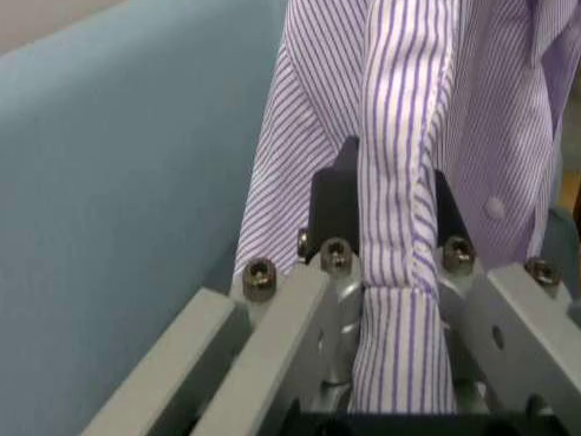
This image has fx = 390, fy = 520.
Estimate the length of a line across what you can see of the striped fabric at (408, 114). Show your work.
Actual span ≈ 13.4 cm
Edge pixels: (275, 74), (551, 159)
Span in the image = √((551 - 275)² + (159 - 74)²) = 289 px
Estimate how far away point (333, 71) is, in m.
0.153
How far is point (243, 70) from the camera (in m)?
0.731
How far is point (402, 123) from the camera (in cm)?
10.4
